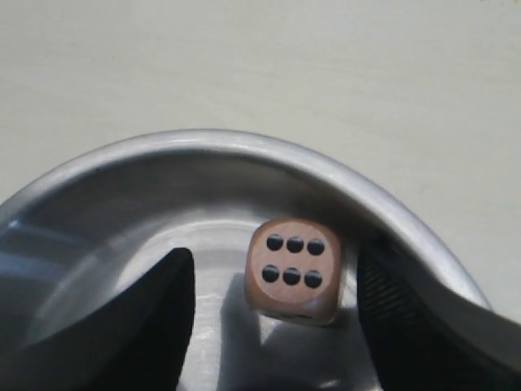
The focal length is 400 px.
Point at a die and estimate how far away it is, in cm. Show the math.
Location: (294, 264)
Endpoints: (245, 264), (340, 276)
Apparent size = √((340 - 245)² + (276 - 264)²) = 96 px
Physical size ≈ 2.9 cm
Depth = focal length × physical size / apparent size = 400 × 2.9 / 96 = 12.1 cm
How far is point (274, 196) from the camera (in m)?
0.135
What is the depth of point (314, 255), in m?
0.120
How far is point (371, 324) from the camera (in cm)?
10.6
